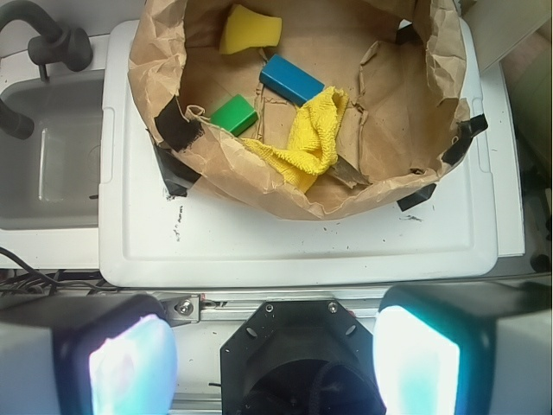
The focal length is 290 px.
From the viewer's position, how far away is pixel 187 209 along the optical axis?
0.292m

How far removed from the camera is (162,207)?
293 mm

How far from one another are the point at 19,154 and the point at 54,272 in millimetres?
148

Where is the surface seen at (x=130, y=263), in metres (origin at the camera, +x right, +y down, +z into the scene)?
(-0.137, 0.053, 0.289)

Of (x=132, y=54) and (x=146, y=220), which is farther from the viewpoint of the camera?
(x=146, y=220)

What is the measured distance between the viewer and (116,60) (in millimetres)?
306

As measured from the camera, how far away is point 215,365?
281 mm

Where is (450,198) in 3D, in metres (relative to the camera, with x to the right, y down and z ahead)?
(0.193, -0.013, 0.284)

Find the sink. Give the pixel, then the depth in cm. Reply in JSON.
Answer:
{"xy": [51, 165], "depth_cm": 31.0}

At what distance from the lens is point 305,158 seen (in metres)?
0.240

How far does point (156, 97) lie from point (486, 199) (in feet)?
1.065

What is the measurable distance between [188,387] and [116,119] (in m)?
0.290

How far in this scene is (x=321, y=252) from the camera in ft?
0.931

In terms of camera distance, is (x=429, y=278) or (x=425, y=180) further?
(x=429, y=278)

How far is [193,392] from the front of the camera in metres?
0.280

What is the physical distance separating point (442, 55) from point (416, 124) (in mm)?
100

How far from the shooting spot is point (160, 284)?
286mm
